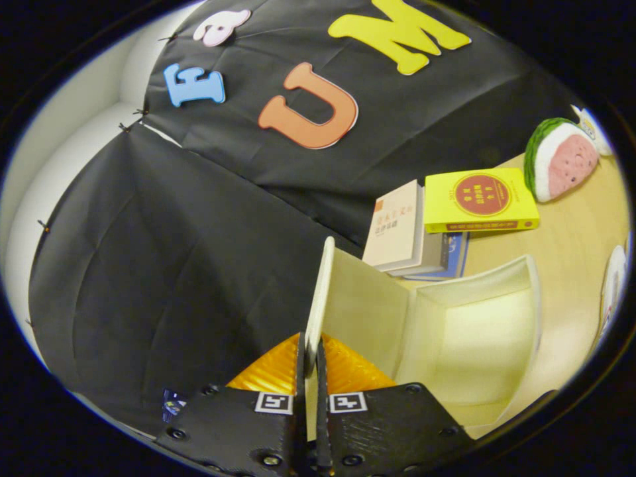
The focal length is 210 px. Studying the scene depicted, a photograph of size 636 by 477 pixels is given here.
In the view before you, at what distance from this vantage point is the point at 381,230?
593 mm

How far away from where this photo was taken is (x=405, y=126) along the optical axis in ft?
1.772

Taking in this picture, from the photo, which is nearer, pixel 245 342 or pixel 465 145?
pixel 465 145

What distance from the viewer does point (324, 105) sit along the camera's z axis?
1.846 feet

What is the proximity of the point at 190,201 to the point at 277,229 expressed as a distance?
1.421 ft

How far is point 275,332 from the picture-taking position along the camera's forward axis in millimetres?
855

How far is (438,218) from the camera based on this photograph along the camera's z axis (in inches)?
16.44

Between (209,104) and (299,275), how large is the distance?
0.974m

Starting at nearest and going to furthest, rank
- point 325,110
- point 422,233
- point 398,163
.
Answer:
point 422,233
point 325,110
point 398,163

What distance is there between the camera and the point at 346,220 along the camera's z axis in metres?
0.980

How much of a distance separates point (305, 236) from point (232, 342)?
652 millimetres

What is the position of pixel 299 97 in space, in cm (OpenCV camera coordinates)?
(-5.9, -54.0, 55.4)

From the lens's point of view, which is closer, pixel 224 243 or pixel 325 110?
pixel 325 110

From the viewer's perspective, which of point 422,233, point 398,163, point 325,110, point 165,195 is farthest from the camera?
point 165,195

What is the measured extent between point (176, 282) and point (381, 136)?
1001mm

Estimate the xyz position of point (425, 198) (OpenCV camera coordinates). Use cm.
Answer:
(26.5, -11.4, 47.1)

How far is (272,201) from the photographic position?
3.157ft

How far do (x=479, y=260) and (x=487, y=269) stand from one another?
38 mm

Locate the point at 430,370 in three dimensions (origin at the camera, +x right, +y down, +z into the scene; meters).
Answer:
(0.190, 0.254, 0.251)

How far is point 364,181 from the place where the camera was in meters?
0.779

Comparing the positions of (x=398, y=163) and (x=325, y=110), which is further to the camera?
(x=398, y=163)

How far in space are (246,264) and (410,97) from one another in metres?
0.943

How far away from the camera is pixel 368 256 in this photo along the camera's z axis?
57.1cm
